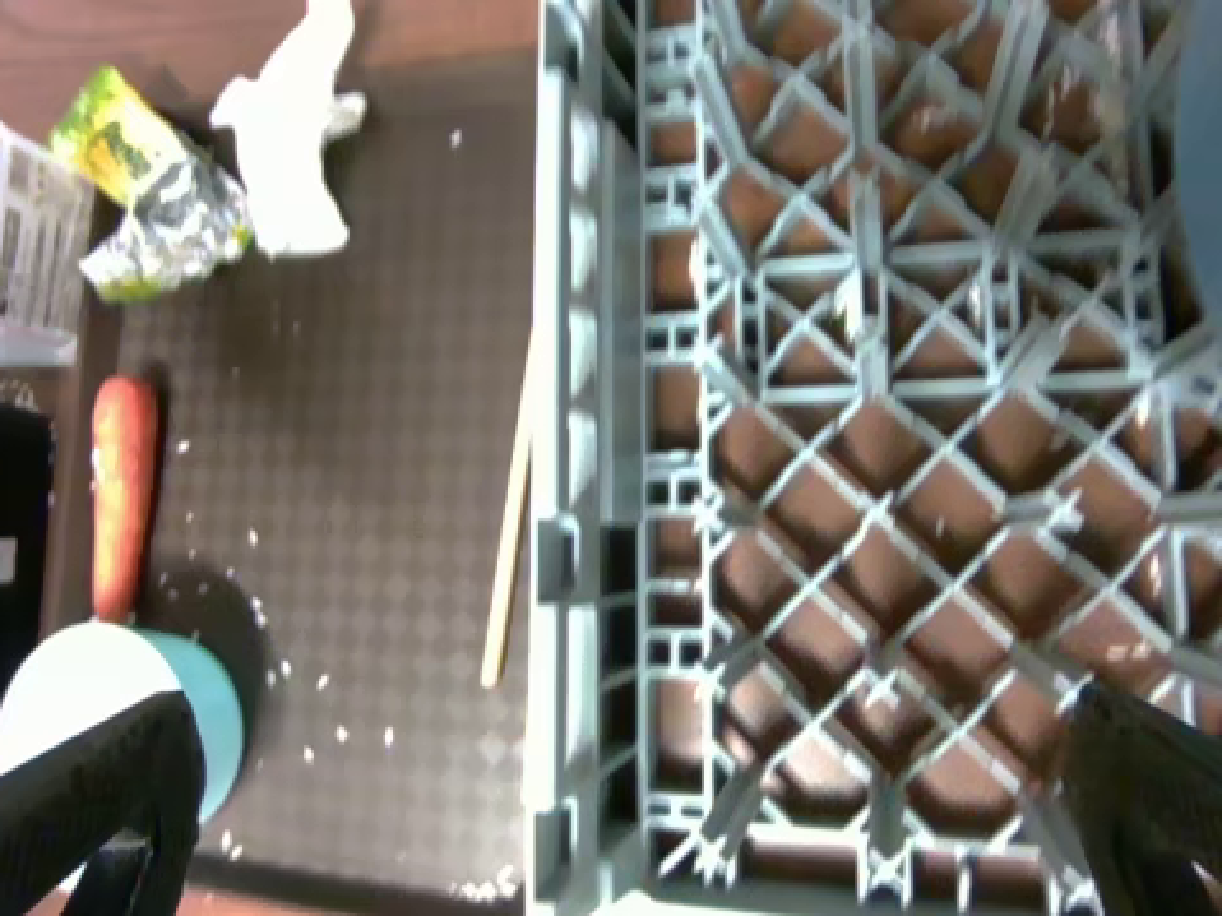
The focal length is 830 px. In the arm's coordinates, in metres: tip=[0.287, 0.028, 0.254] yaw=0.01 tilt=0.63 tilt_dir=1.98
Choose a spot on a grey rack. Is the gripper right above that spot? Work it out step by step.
Grey rack: pixel (924, 498)
Where the gripper would land: (819, 628)
Error right in the picture ≈ 0.044 m
Error up in the picture ≈ 0.052 m
Picture right, in the arm's axes = (cos(yaw), sin(yaw)) = (cos(0.01), sin(0.01)) = (1.000, 0.010)
Picture up, in the arm's axes = (-sin(yaw), cos(yaw)) = (-0.010, 1.000)
Move = error right × picture right + error up × picture up = 0.044 × (1.000, 0.010) + 0.052 × (-0.010, 1.000) = (0.043, 0.052) m
New position = tip + move = (0.287, 0.028) + (0.043, 0.052) = (0.330, 0.080) m
Distance to move = √(0.043² + 0.052²) = 0.067 m
Lined up (within 0.02 m)? 0.067 ≥ 0.02, so no
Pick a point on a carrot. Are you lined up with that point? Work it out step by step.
Carrot: pixel (126, 399)
Where the gripper would land: (819, 628)
Error right in the picture ≈ -0.349 m
Error up in the picture ≈ 0.111 m
Picture right, in the arm's axes = (cos(yaw), sin(yaw)) = (cos(0.01), sin(0.01)) = (1.000, 0.010)
Picture up, in the arm's axes = (-sin(yaw), cos(yaw)) = (-0.010, 1.000)
Move = error right × picture right + error up × picture up = -0.349 × (1.000, 0.010) + 0.111 × (-0.010, 1.000) = (-0.350, 0.108) m
New position = tip + move = (0.287, 0.028) + (-0.350, 0.108) = (-0.063, 0.136) m
Distance to move = √((-0.350)² + 0.108²) = 0.366 m
Lined up (within 0.02 m)? 0.366 ≥ 0.02, so no
